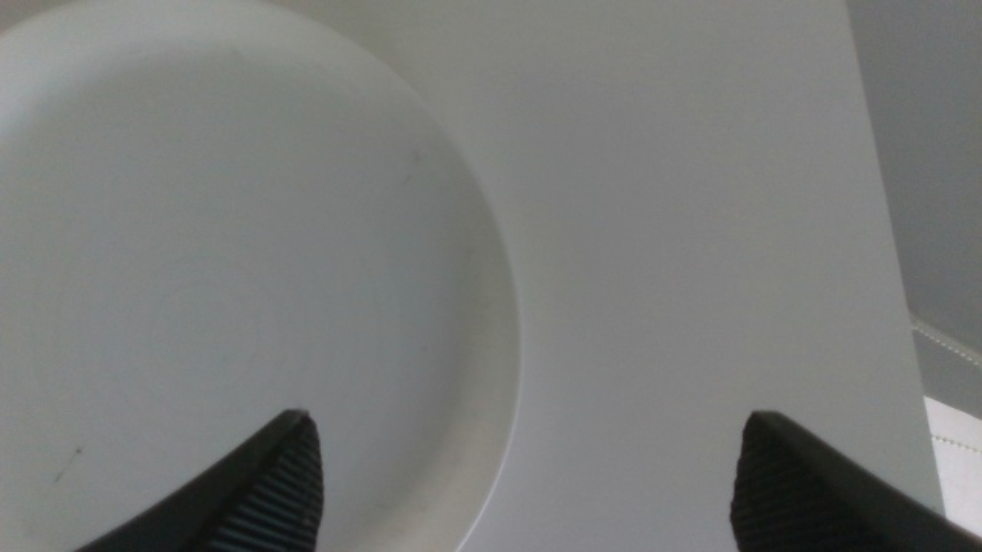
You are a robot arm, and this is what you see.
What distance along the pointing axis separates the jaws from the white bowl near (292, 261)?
9.5 cm.
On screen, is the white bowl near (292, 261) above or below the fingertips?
Above.
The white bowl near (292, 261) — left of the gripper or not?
Yes.
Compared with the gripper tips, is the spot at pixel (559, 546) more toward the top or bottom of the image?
Bottom.
